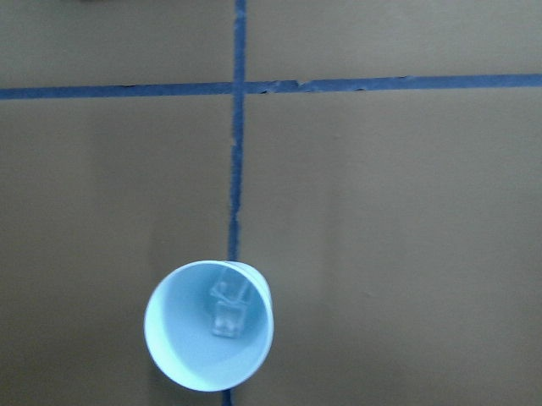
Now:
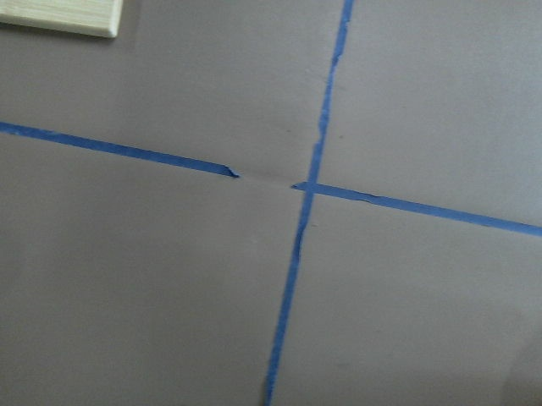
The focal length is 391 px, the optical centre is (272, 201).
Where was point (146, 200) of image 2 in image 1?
out of view
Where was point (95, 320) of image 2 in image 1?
[513, 303]
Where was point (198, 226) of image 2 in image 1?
out of view
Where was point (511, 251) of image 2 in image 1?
out of view
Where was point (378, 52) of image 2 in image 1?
out of view
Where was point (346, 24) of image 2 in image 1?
out of view
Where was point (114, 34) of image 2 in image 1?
out of view
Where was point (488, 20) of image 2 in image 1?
out of view
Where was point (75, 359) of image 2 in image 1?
[498, 356]
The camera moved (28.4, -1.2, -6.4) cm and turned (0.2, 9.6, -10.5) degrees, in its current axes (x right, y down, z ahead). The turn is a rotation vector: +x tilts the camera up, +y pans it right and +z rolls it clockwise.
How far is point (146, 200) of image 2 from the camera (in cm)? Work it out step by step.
Same point in image 1: out of view, so can't triangulate
Depth ≈ 38.8 cm
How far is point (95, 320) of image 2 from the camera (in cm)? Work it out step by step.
Same point in image 1: (513, 303)
Lens distortion: small
Corrected for the turn = (513, 303) rotated by (-0.2, -9.6, 10.5) degrees = (411, 330)
Shift in x = 411 - 95 = 316 px
Pixels from centre = 411 - 272 = 139 px
Depth = (focal length · move right - pixels from centre · move ahead) / shift = (391 · 28.4 - 139 · (-6.4)) / 316 = (11104.4 - (-889.6)) / 316 = 11994 / 316 = 38.0 cm
